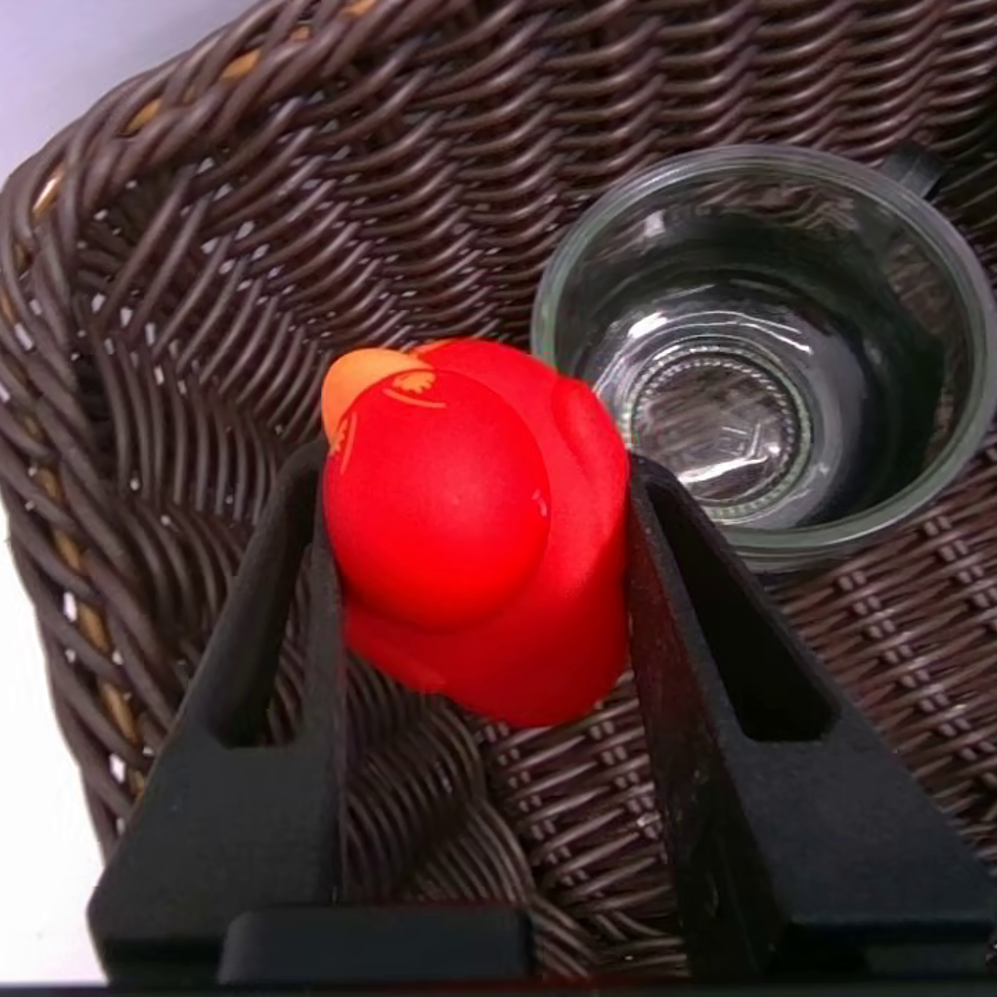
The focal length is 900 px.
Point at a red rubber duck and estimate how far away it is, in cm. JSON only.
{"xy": [474, 475], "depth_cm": 9.7}
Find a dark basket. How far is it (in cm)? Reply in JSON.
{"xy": [302, 202], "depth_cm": 16.0}
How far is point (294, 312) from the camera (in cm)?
17.8
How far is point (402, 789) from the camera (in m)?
0.158
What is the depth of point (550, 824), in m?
0.189
